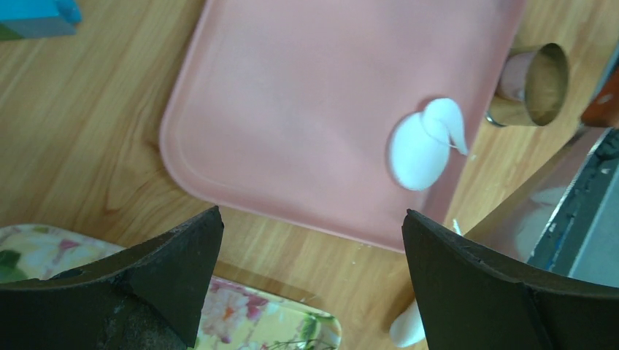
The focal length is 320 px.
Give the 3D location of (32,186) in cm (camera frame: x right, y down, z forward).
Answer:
(-13.3, 0.4, 14.6)

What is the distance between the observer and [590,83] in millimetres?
353

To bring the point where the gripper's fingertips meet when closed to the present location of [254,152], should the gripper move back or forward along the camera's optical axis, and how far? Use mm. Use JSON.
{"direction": "forward", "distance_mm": 42}

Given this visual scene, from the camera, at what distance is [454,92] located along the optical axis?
25.7 cm

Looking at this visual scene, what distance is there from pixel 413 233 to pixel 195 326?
93 millimetres

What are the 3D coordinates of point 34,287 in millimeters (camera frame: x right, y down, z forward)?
(-49, 19, 55)

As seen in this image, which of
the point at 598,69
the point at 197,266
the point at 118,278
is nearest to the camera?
the point at 118,278

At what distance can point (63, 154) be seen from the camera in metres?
0.15

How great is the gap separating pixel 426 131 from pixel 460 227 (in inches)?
4.24

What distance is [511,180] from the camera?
317 mm

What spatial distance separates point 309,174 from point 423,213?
116mm

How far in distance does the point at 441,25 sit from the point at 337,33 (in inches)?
3.64

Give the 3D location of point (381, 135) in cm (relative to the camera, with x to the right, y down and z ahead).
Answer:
(4.8, -3.1, 23.2)

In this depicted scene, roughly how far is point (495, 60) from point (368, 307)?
237 millimetres

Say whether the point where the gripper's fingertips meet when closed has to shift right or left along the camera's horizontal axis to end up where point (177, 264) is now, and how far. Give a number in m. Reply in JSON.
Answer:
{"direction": "left", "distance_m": 0.042}

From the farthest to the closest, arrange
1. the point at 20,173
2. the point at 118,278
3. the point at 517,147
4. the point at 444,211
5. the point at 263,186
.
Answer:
the point at 517,147 → the point at 444,211 → the point at 263,186 → the point at 20,173 → the point at 118,278

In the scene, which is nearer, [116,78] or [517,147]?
[116,78]

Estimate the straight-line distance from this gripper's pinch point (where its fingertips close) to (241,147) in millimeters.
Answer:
67

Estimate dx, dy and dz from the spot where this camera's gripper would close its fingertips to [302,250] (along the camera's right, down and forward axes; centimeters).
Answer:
(-0.7, 3.3, 7.1)

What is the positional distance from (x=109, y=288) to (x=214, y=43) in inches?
5.62

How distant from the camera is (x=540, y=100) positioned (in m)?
0.29

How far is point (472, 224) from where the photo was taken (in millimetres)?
302

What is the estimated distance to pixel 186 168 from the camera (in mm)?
176

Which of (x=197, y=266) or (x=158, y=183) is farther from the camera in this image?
(x=158, y=183)

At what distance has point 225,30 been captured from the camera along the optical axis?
172mm

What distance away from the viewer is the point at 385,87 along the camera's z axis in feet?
0.74
